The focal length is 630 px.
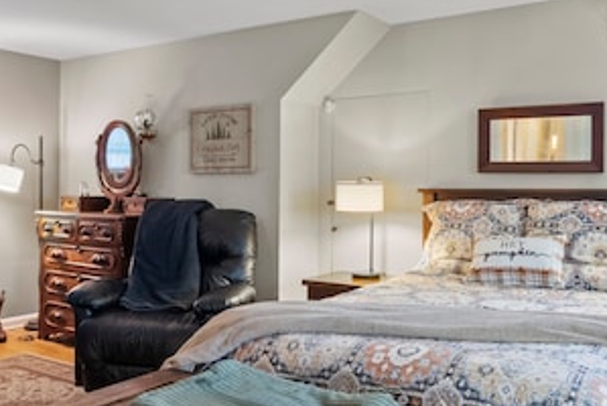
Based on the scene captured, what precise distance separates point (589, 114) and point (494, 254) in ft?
3.60

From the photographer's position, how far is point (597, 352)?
184 cm

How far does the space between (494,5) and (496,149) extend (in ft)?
2.90

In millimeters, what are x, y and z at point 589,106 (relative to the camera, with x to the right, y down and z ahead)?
(1653, -555, 3467)

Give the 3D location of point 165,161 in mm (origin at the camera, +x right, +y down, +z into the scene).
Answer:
(-1070, -332, 5050)

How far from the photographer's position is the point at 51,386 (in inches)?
152

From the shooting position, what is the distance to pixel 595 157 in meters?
3.46

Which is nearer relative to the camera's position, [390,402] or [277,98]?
[390,402]

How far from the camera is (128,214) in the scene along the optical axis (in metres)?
4.81

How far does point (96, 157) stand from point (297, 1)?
239cm

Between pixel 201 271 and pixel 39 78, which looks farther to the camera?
pixel 39 78

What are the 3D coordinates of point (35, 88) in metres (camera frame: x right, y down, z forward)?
(-2.28, -0.99, 5.59)

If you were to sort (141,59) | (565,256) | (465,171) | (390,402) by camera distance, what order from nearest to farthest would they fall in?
(390,402) → (565,256) → (465,171) → (141,59)

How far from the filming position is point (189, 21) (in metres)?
4.36

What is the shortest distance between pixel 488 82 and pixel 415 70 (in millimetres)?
524

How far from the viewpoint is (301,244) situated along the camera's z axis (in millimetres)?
4467

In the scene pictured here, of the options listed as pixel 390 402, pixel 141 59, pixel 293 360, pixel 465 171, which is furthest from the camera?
pixel 141 59

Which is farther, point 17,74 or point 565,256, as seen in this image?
point 17,74

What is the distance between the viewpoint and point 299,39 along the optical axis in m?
4.21

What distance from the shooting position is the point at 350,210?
3.96 meters

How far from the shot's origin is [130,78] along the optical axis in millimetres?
5252

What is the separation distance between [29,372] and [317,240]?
205 centimetres

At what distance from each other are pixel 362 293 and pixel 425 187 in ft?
4.61
